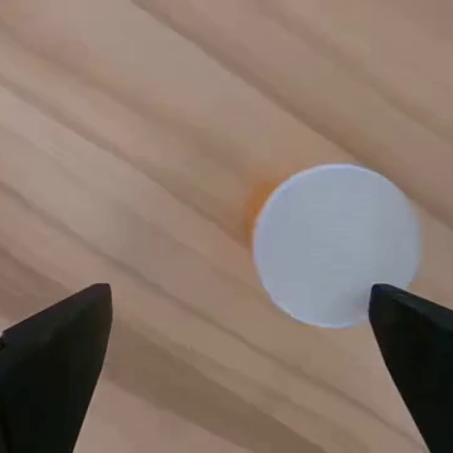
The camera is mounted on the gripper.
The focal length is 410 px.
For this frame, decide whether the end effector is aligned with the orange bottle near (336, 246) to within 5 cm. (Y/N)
Y
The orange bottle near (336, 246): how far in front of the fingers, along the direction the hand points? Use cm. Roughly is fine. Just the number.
1
